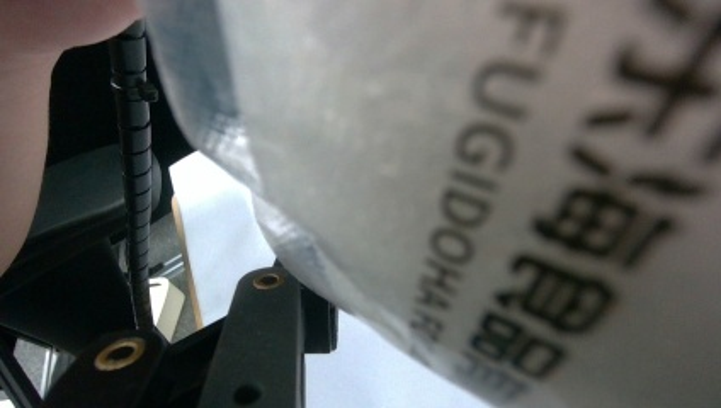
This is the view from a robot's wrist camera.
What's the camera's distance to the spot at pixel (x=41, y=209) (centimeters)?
The estimated depth of the spot at pixel (x=41, y=209) from the camera is 23.1 cm.

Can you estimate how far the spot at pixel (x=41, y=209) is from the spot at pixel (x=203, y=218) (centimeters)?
Going straight from the spot at pixel (x=203, y=218) to the spot at pixel (x=41, y=209) covers 11.6 cm.

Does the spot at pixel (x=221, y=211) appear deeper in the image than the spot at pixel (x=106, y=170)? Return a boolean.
true

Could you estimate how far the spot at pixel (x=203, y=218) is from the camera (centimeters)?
The camera's distance to the spot at pixel (x=203, y=218) comes out to 32.9 cm.

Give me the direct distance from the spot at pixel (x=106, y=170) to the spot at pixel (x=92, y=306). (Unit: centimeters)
Measured point to point, the spot at pixel (x=106, y=170) and the spot at pixel (x=92, y=306) are 11.3 cm apart.

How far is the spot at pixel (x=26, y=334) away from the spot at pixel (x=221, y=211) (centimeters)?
Straight-line distance, the spot at pixel (x=26, y=334) to the spot at pixel (x=221, y=211): 16.9 cm.

